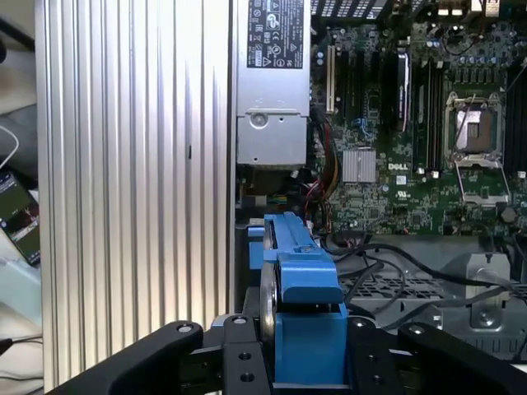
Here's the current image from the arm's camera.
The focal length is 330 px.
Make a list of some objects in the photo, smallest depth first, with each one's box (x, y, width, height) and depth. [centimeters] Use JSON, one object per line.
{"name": "silver power supply", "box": [236, 0, 74, 168], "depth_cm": 29.2}
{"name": "black computer cable", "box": [382, 287, 124, 44], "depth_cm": 33.9}
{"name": "black computer cable", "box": [365, 255, 41, 60], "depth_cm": 37.1}
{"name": "computer processor", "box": [444, 92, 59, 67], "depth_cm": 43.9}
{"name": "green computer motherboard", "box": [312, 23, 215, 212], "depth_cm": 44.3}
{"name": "green circuit board", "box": [312, 24, 215, 211], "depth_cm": 44.5}

